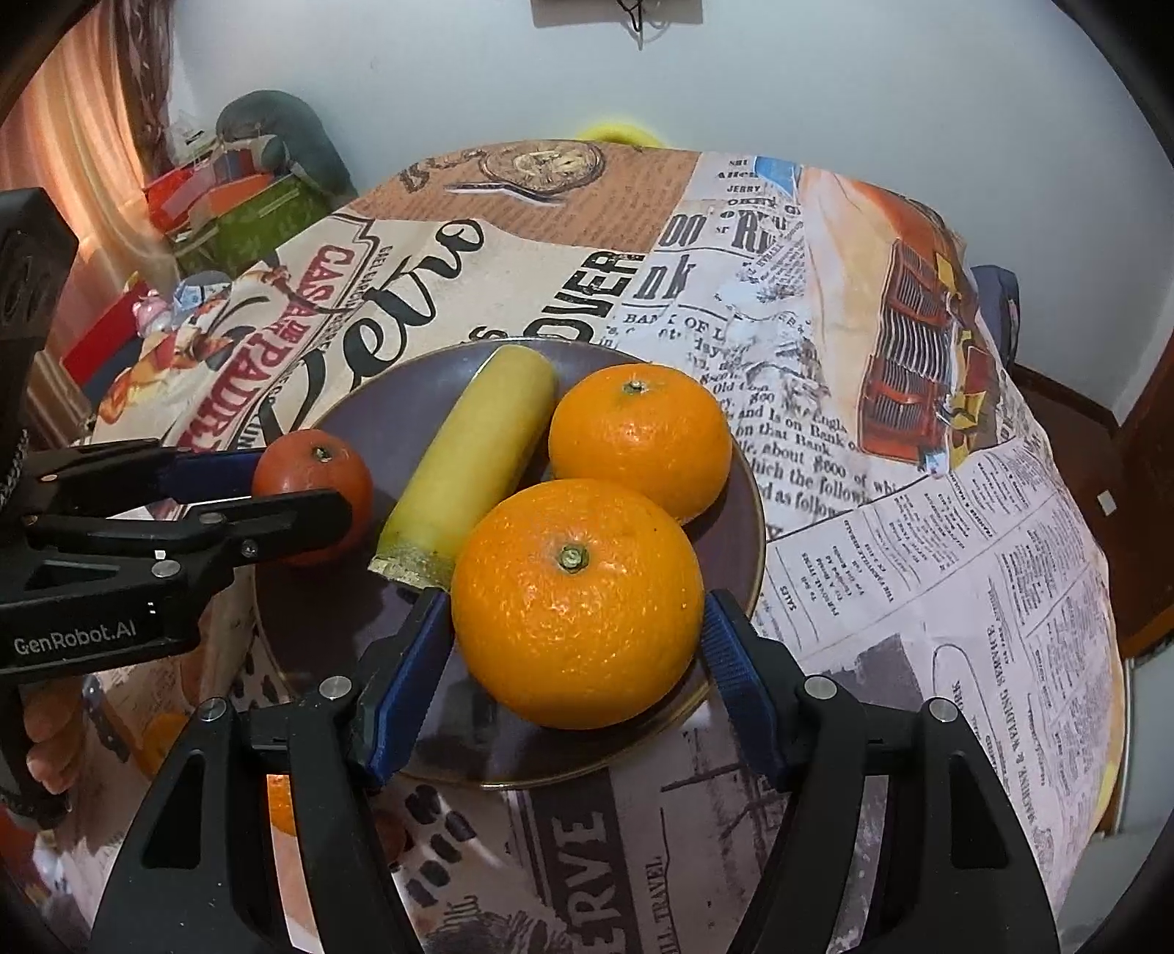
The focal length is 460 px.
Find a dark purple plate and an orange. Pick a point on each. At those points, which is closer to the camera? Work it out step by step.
Dark purple plate: at (320, 617), depth ≈ 14.2 cm
Orange: at (577, 581), depth ≈ 9.6 cm
Comparison: 9.6 < 14.2
Closer to the camera: orange
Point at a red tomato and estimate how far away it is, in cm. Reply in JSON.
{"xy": [303, 459], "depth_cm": 13.1}
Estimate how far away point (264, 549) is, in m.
0.101
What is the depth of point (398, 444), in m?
0.194
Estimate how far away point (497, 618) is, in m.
0.097
